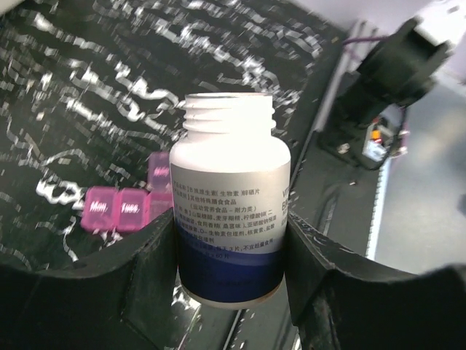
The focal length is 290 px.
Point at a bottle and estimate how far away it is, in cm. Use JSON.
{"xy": [230, 167], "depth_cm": 9.8}
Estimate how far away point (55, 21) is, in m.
0.383
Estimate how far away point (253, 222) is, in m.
0.104
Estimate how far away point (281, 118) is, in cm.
42.2
